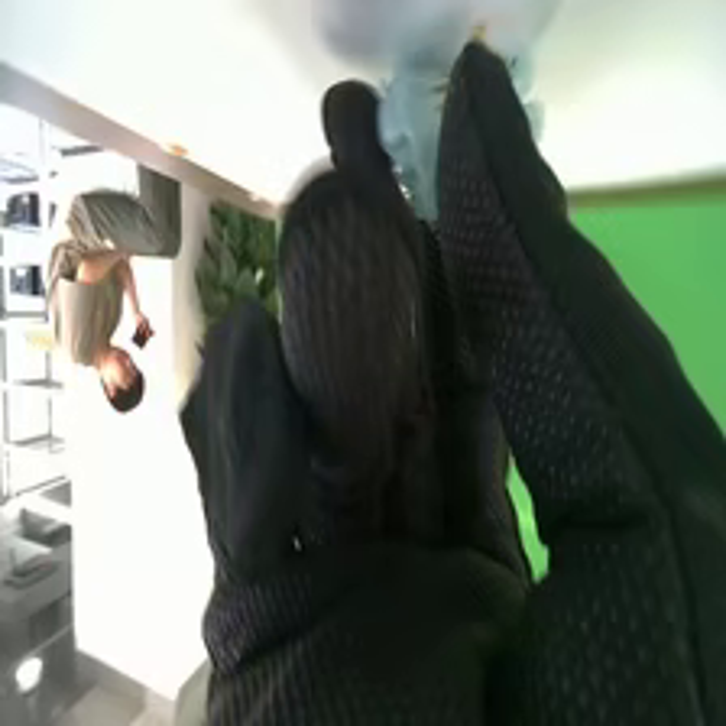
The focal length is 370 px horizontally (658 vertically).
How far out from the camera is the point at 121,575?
9.404ft

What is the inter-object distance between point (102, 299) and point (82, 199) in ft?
1.037

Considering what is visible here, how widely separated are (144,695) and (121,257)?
6.594 feet

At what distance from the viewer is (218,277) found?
9.283 feet

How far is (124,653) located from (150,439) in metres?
1.018

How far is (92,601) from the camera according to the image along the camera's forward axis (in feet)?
9.637

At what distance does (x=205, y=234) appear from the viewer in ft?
9.257

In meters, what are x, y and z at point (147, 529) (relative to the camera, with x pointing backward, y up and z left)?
(-2.800, -0.735, 1.686)

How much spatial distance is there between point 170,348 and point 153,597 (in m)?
1.106

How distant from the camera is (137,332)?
7.251 ft

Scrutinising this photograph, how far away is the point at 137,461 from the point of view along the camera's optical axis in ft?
9.143

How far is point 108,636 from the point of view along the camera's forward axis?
114.66 inches

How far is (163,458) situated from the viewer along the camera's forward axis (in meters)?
2.754

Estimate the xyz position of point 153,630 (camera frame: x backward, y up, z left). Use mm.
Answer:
(-2818, -1180, 1648)

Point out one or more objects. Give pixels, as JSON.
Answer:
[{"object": "pale blue flower", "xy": [419, 128]}]
